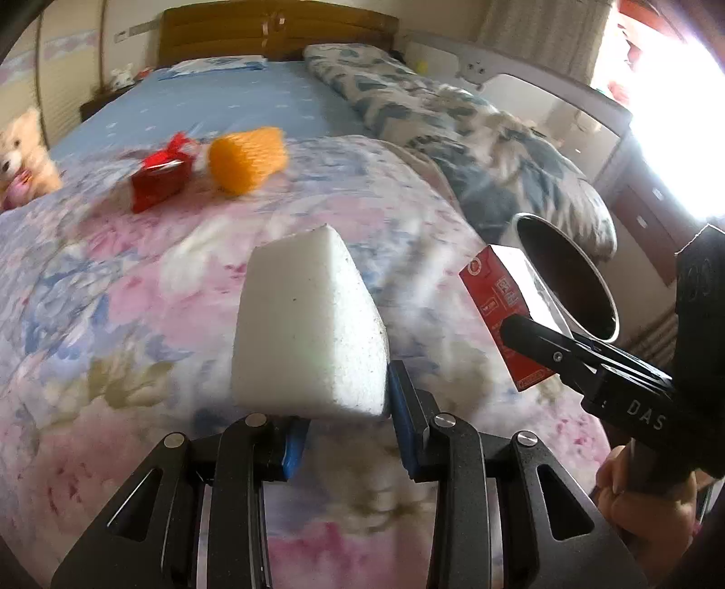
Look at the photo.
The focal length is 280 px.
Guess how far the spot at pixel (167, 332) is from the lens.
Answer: 15 cm
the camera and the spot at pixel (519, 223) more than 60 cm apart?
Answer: no
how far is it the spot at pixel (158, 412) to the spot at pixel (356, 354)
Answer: 13 cm
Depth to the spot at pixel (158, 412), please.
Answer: 12 cm
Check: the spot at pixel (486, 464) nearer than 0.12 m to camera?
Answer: yes
